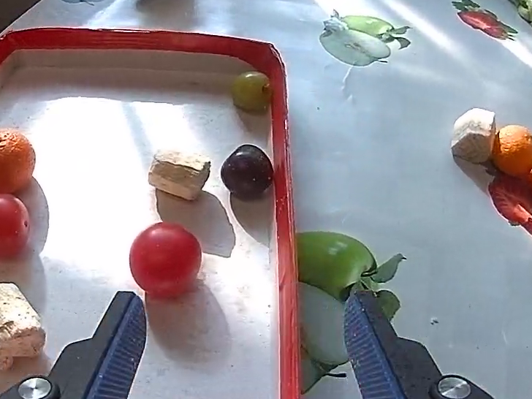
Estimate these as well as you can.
If the red tomato at pixel (x=164, y=259) were picked up and set down at the pale rough chunk, which way would it have moved across the image: left or right? Return JSON. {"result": "left"}
Which way, left or right, should the orange at pixel (x=4, y=160) be dragged across the image to reach the red tomato at pixel (x=164, y=259)? Return JSON. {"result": "right"}
Looking at the gripper camera image, is the dark plum wider than 10 mm? Return JSON. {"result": true}
Which horizontal direction in the frame leads the red-rimmed tray at pixel (x=283, y=173) to the red tomato at pixel (x=164, y=259)? Return JSON. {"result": "left"}
Check this for me: is the red tomato at pixel (x=164, y=259) narrower than 20 mm? Return JSON. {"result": false}
which direction does the dark plum need to be dragged to reach the red tomato at pixel (x=164, y=259), right or left? Return JSON. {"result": "left"}
Could you check if the red tomato at pixel (x=164, y=259) is to the left or right of the green grape-like fruit at pixel (x=252, y=90) in this image? Return JSON. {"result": "left"}
does moving the pale rough chunk to the green grape-like fruit at pixel (x=252, y=90) mean bringing it closer to the camera or farther from the camera? Return JSON. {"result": "farther"}
